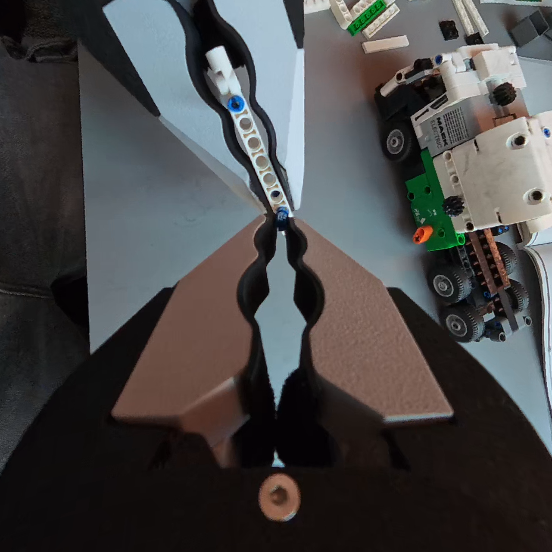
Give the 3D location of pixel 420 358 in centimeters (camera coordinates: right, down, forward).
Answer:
(3.1, 1.7, 7.5)

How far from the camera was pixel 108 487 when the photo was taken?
0.057 m

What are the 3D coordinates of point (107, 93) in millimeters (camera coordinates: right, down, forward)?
(-98, -108, 201)

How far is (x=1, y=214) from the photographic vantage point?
316mm

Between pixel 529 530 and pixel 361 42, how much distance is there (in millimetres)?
316

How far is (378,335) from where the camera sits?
0.266 ft

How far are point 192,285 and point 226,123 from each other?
0.254 feet

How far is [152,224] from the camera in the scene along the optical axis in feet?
0.677

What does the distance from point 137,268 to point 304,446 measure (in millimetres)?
152

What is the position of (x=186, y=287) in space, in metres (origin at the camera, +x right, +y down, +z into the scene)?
(-0.024, 0.003, 0.097)

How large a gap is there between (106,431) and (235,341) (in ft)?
0.096

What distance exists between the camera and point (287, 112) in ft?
0.448

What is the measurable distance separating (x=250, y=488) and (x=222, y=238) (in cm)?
17.9

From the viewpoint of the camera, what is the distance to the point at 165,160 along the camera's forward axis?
0.690 feet

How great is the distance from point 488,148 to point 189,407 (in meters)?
0.215

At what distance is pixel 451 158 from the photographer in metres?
0.218

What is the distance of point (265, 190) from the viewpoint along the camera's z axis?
152mm

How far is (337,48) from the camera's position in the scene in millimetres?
260
